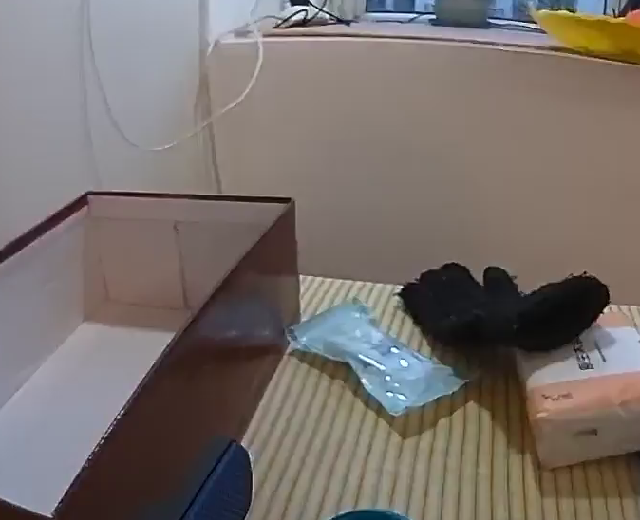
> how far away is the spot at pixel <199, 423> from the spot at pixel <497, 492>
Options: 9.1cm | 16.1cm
16.1cm
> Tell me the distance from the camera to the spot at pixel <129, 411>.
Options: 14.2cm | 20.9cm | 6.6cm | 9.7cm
20.9cm
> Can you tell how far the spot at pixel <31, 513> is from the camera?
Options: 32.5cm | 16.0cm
16.0cm
